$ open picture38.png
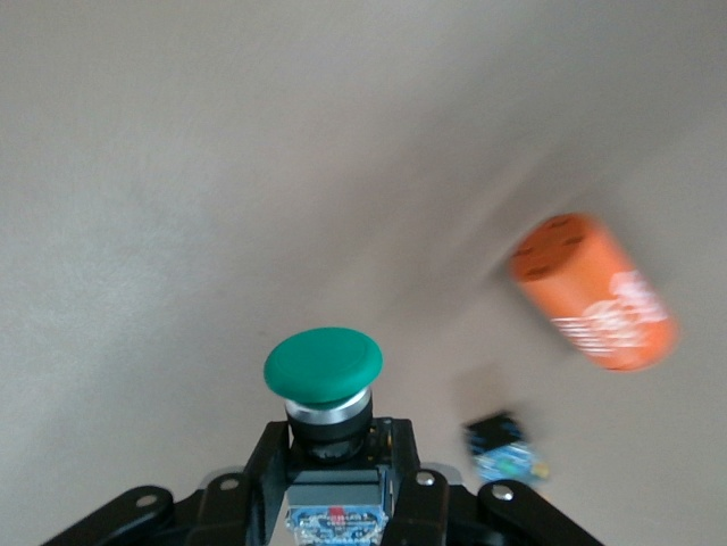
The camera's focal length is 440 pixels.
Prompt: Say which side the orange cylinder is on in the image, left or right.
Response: right

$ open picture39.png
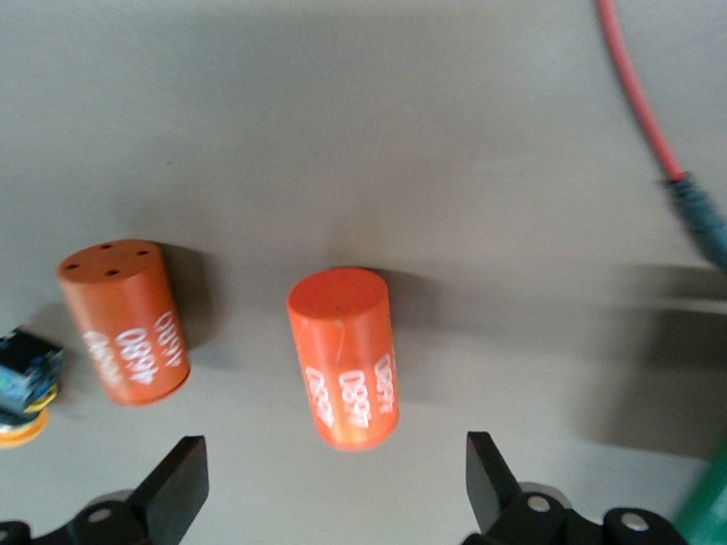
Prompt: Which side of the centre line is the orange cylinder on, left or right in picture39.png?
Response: left

